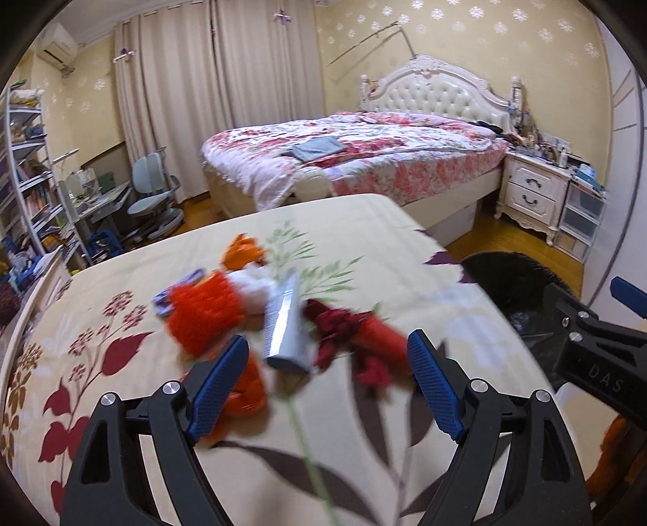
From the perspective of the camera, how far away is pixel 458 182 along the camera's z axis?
104.8cm

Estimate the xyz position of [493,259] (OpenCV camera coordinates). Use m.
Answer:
(0.303, -0.023, 0.374)

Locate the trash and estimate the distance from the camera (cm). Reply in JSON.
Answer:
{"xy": [275, 320], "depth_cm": 17.6}

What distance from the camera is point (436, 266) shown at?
0.258 meters

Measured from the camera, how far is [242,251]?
24.4 centimetres

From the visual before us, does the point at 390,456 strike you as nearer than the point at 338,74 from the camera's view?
Yes

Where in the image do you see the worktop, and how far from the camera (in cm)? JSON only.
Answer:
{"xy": [121, 291], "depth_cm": 28.1}

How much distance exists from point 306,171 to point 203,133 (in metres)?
2.411

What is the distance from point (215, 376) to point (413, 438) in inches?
4.98

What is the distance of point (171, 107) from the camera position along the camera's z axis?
1.807 meters

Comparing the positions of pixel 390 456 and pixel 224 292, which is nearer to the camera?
pixel 390 456

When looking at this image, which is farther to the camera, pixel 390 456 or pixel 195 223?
pixel 195 223

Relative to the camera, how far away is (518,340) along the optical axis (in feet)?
0.561

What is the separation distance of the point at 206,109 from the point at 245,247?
9.086ft

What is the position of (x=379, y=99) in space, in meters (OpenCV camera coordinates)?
(0.624, -1.954, 2.282)

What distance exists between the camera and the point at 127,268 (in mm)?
334

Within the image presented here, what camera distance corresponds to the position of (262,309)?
0.211 m

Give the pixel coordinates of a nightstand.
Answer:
(534,190)

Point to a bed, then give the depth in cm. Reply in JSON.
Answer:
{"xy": [364, 154], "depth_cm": 74.0}

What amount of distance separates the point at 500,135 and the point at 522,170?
0.341m

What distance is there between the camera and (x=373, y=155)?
0.749 metres
